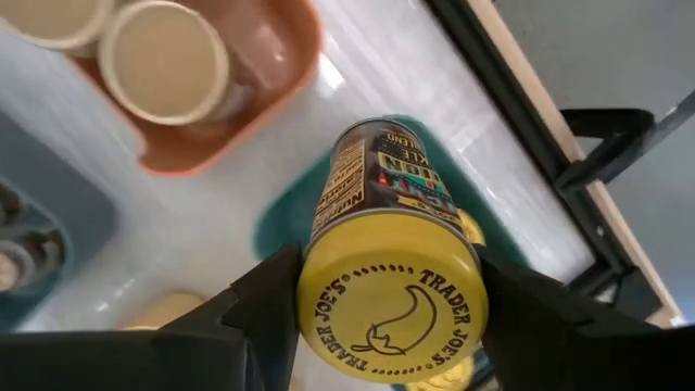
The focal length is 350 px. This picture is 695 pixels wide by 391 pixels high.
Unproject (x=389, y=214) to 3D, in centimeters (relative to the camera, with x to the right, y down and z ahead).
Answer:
(0.9, 0.4, 8.4)

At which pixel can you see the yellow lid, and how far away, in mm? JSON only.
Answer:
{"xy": [391, 299], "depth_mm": 81}

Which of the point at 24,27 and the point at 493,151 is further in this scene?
the point at 493,151

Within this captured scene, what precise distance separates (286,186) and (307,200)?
0.074ft

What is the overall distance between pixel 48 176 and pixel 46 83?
0.073m

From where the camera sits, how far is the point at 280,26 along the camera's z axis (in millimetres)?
274

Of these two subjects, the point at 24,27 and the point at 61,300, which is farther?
the point at 61,300

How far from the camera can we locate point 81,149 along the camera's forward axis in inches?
11.14

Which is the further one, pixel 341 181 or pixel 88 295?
pixel 88 295

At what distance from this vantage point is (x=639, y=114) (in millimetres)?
306

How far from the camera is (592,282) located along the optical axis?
355 mm

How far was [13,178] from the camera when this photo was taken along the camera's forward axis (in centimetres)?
27.8

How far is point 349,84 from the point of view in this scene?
29.8 centimetres

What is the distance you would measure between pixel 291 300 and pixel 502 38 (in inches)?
11.84

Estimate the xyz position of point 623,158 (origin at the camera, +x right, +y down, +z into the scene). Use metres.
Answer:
(0.234, -0.033, 0.298)

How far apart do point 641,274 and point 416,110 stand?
28.5 cm

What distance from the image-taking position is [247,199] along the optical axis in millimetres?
308

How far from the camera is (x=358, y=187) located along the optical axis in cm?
10.0
